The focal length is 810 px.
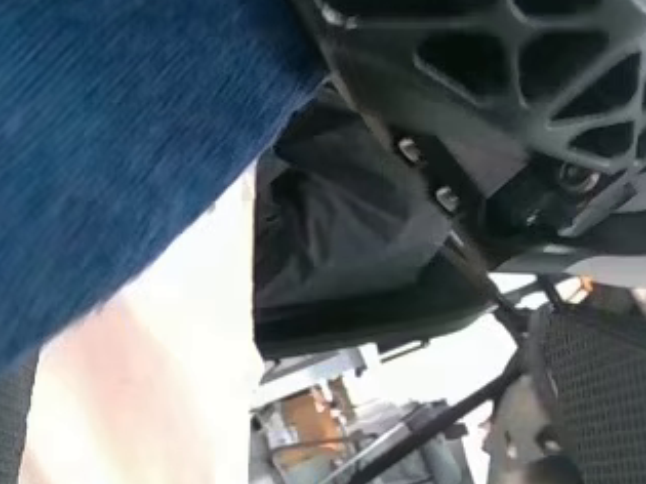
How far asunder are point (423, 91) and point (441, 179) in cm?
2.8

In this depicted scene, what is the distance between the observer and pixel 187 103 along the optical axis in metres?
0.066

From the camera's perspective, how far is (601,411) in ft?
0.298

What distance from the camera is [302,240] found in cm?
83.5

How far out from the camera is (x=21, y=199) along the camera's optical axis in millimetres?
59

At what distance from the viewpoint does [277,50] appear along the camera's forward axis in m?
0.067

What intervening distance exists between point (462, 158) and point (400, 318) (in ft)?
2.554

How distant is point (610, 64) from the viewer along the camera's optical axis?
6.8cm

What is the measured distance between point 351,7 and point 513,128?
0.020 metres

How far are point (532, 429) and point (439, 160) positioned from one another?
0.643ft

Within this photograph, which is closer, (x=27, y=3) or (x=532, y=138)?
(x=27, y=3)

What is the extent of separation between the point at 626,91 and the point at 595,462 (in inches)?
1.64

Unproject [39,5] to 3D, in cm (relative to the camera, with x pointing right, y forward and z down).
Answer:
(-2.0, 5.6, -1.7)

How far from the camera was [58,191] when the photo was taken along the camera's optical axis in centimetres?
6.1

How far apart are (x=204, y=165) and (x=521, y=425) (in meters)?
0.225

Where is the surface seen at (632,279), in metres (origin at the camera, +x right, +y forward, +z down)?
(0.046, 0.127, 0.006)

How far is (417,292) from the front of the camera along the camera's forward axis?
0.874 metres

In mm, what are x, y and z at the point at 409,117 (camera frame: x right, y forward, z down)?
(8, 76, -11)

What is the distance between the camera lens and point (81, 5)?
5.8cm
